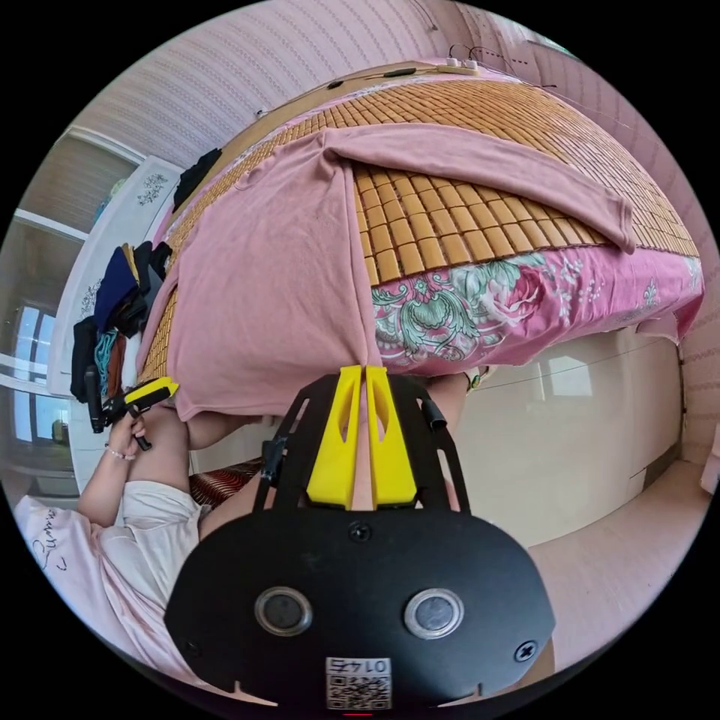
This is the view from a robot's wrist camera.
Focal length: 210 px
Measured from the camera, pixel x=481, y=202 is 18 centimeters away.
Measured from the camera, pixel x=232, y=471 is 47 centimeters away.
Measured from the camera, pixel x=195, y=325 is 34 centimeters away.
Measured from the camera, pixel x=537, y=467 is 51 centimeters away.
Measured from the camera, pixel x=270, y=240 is 28 centimeters away.
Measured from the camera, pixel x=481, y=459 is 59 centimeters away.
